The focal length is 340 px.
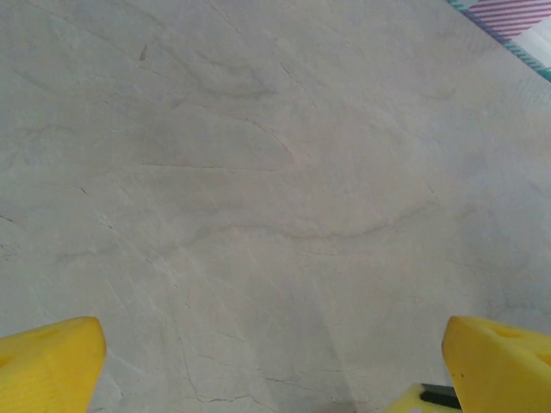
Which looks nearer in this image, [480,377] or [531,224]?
[480,377]

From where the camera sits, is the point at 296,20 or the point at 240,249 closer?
the point at 240,249

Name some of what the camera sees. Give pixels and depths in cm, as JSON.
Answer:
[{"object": "bench", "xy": [258, 172], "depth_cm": 26.6}]

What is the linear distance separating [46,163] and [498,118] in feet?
1.596

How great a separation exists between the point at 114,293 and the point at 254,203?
11.4 centimetres

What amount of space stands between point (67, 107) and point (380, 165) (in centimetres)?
25.9

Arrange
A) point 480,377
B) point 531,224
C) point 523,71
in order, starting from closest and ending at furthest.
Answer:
point 480,377, point 531,224, point 523,71

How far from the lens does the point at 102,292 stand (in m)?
0.206

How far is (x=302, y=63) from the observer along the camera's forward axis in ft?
0.998

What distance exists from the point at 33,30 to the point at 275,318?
0.832 ft

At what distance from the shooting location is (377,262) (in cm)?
29.9

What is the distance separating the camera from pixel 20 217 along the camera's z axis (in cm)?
19.5

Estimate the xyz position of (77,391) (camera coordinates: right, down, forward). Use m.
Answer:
(-0.048, 0.046, 0.083)

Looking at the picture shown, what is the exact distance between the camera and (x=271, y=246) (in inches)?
10.20

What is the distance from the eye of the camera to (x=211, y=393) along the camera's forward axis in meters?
0.222

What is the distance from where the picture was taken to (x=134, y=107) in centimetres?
23.4

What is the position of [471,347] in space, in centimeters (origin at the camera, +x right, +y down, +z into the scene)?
(5.2, 3.6, 8.7)

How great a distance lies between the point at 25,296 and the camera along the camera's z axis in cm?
18.9
